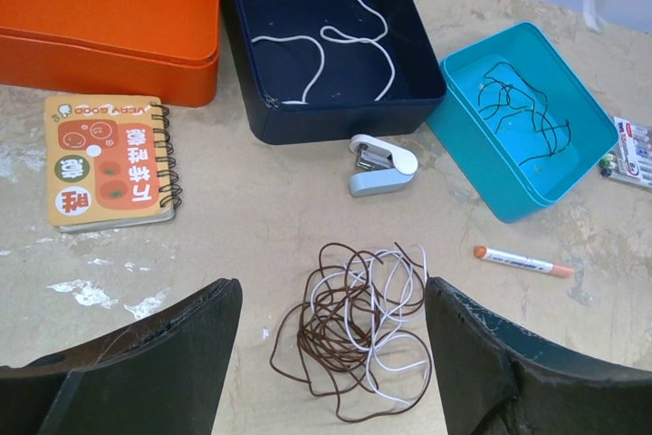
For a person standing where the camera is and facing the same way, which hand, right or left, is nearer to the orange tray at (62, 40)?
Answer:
left
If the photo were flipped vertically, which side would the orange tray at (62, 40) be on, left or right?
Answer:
left
